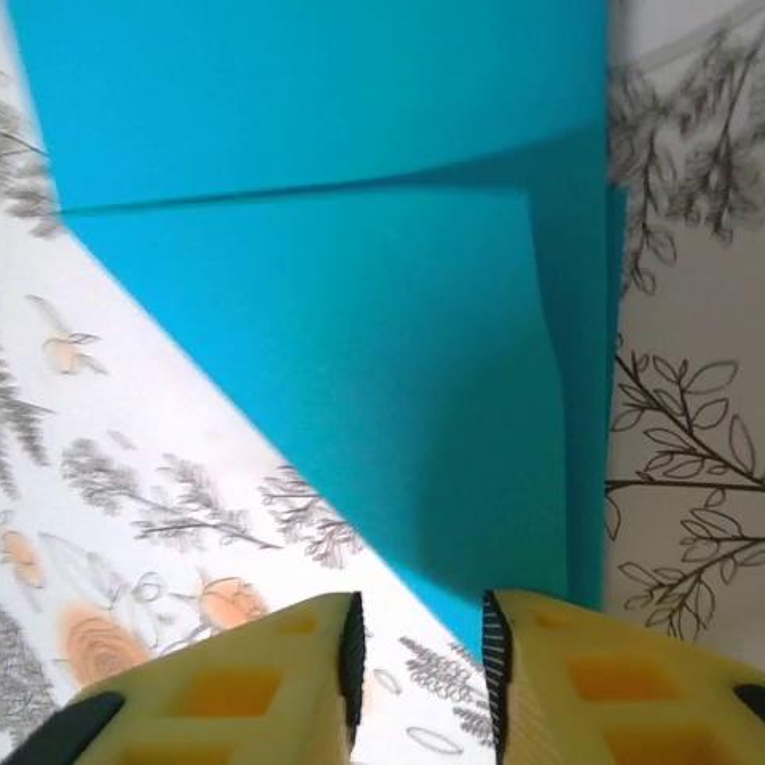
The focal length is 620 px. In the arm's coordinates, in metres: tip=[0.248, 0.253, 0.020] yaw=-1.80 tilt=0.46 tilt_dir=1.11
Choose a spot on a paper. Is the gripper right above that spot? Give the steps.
Paper: pixel (381, 303)
Going straight down, the gripper lands at: (455, 574)
Offset right in the picture ~ -0.011 m
Offset up in the picture ~ 0.046 m
Picture right, in the arm's axes = (cos(yaw), sin(yaw)) = (cos(-1.80), sin(-1.80)) = (-0.227, -0.974)
Picture up, in the arm's axes = (-sin(yaw), cos(yaw)) = (0.974, -0.227)
Move = offset right * picture right + offset up * picture up = -0.011 * (-0.227, -0.974) + 0.046 * (0.974, -0.227) = (0.047, 0.000) m
Goal = tip + move = (0.248, 0.253) + (0.047, 0.000) = (0.295, 0.253) m
Length of the move = sqrt(0.047**2 + 0.000**2) = 0.047 m
Lined up (within 0.02 m)? 0.047 >= 0.02, so no
